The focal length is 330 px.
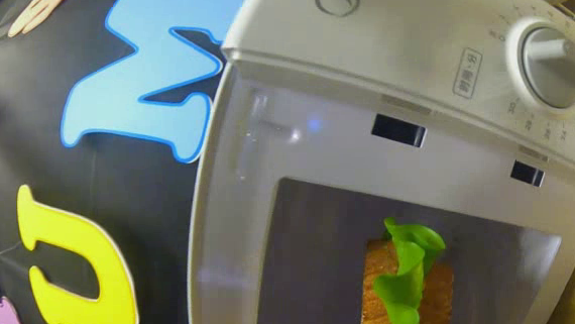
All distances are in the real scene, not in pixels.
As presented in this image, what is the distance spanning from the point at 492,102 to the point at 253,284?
120mm

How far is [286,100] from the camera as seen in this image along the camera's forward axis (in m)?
0.114

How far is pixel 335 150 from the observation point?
0.392ft

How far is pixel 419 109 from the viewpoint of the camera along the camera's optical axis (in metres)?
0.104

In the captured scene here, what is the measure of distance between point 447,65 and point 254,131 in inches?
2.71

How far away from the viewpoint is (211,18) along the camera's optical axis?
1.535 ft

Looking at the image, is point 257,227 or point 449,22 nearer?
point 449,22

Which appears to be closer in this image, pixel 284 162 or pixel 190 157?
pixel 284 162

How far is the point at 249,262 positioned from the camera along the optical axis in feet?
0.399

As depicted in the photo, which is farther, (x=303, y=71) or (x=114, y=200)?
(x=114, y=200)

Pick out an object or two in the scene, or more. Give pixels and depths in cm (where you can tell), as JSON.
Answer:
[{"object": "green lettuce leaf", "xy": [408, 265]}, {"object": "round knob", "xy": [556, 68], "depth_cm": 8.4}, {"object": "microwave oven", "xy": [387, 155], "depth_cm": 12.2}]

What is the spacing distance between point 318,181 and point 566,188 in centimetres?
14.1

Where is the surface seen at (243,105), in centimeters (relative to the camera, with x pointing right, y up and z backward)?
(-1.6, 2.3, -11.3)

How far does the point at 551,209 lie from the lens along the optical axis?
13.3 centimetres

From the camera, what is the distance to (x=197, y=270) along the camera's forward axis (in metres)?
0.120

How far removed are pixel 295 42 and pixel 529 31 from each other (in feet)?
0.279

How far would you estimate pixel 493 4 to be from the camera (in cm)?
8.8

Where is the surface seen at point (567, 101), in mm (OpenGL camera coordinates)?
(103, 35, -90)
